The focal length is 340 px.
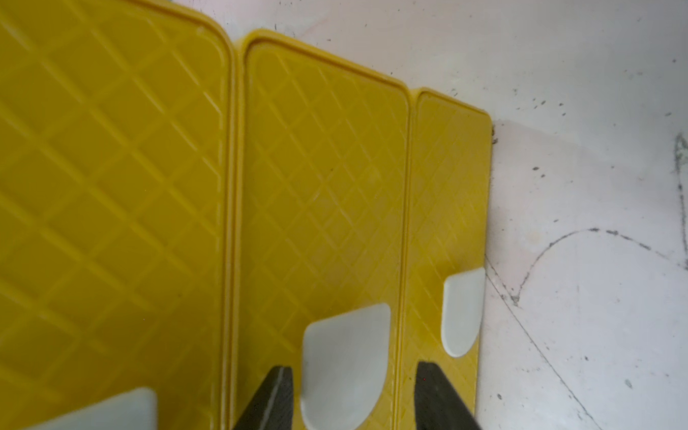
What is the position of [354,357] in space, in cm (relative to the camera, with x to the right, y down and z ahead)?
(0.3, 4.3, 11.5)

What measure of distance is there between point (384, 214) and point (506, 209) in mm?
94

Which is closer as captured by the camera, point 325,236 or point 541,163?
point 325,236

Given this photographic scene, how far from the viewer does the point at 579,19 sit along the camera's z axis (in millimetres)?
154

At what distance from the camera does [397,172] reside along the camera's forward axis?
0.424 ft

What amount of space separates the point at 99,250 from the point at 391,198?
0.090 metres

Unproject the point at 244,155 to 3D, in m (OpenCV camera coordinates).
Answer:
(-0.025, -0.015, 0.087)

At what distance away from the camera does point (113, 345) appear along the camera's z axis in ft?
0.241

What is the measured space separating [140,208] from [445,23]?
20.2 centimetres

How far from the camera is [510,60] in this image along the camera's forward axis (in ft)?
0.585

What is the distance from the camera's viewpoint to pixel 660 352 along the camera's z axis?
0.143 metres

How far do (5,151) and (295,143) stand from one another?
5.9cm

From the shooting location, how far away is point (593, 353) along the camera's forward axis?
0.528ft

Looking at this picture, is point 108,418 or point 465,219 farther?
point 465,219

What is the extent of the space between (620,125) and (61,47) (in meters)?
0.194

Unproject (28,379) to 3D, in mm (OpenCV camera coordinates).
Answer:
(-57, 28, 65)

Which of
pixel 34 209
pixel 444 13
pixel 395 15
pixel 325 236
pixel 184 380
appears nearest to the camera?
pixel 34 209

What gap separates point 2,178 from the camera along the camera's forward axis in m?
0.059

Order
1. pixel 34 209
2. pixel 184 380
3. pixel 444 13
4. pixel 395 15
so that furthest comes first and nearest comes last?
pixel 395 15 → pixel 444 13 → pixel 184 380 → pixel 34 209

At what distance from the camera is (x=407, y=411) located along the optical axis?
150 mm

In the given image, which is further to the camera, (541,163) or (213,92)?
(541,163)

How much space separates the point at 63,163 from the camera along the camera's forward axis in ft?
0.210

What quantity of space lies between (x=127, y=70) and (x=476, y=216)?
160 millimetres
